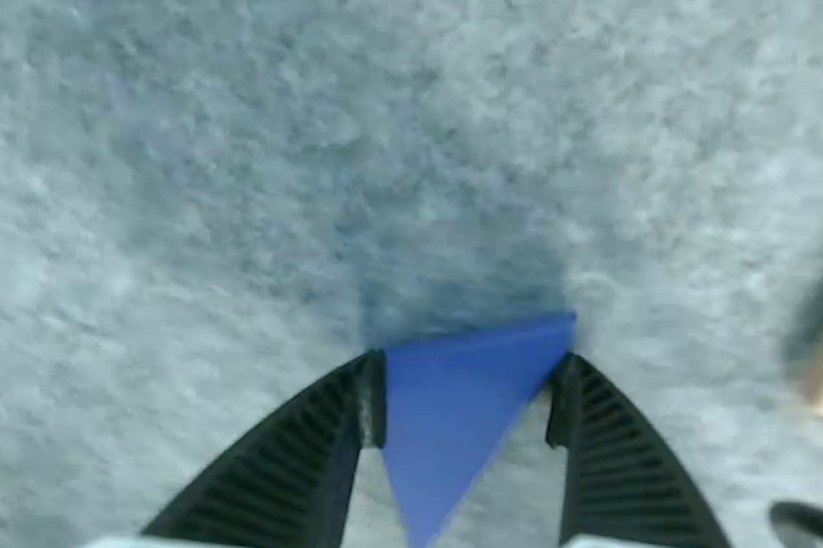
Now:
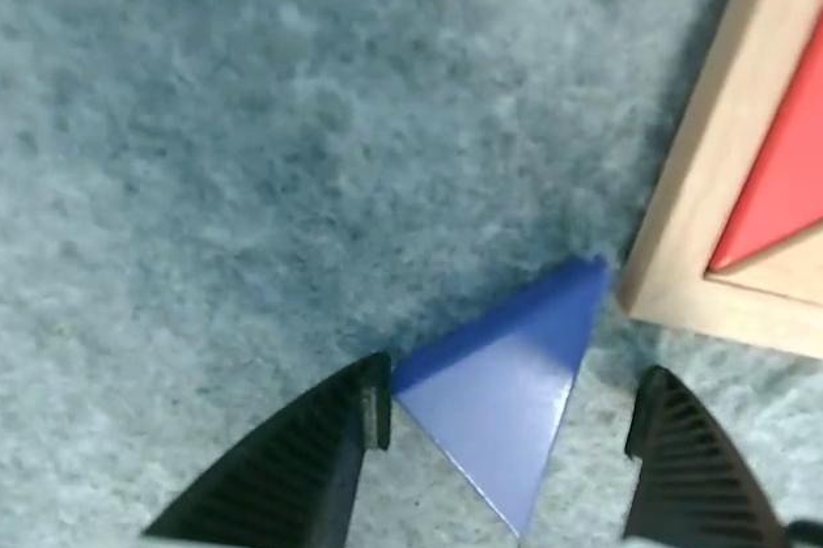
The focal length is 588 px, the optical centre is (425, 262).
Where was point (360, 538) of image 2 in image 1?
out of view
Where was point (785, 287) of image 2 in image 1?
out of view
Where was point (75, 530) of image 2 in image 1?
out of view
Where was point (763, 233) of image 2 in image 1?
out of view
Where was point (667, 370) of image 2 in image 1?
on the gripper
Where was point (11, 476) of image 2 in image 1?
out of view
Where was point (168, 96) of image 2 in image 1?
[449, 293]
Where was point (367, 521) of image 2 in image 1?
out of view
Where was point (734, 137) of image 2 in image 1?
out of view
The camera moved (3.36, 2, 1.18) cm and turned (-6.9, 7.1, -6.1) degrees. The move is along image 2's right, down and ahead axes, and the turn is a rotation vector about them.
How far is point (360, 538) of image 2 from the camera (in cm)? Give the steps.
In image 1: out of view, so can't triangulate
Depth ~ 13.8 cm
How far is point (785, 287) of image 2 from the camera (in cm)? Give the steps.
In image 1: out of view, so can't triangulate
Depth ~ 10.0 cm
